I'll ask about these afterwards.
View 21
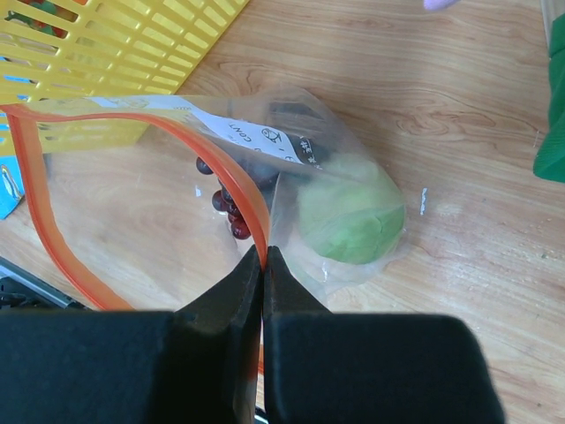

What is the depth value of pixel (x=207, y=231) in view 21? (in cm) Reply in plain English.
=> Around 41.4 centimetres.
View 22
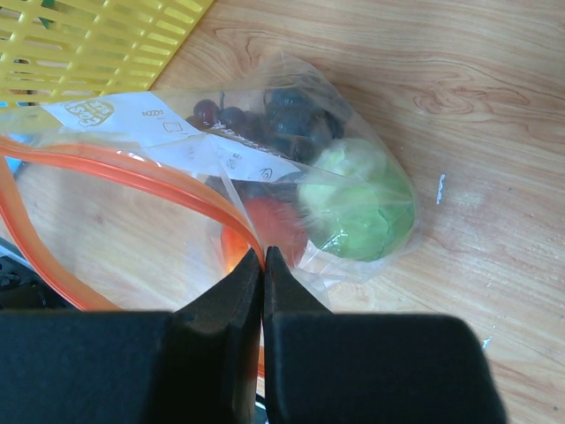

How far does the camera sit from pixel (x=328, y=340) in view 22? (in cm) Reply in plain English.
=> The camera is 3.2 centimetres from pixel (x=328, y=340) in view 22.
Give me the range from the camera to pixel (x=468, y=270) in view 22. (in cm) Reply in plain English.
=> Somewhere near 29.3 centimetres.
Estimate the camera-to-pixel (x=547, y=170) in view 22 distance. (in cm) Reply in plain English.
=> Roughly 25.9 centimetres from the viewpoint.
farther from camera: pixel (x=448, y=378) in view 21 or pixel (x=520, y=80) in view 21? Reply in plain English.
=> My answer is pixel (x=520, y=80) in view 21.
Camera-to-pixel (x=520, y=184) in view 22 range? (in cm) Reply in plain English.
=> About 26.7 centimetres from the camera.
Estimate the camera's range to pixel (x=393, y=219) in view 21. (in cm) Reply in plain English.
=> Somewhere near 27.4 centimetres.
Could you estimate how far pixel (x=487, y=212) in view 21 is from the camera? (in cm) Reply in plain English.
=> It's about 30.4 centimetres away.
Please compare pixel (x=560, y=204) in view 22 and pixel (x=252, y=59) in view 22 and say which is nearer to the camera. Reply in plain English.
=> Should be pixel (x=560, y=204) in view 22.
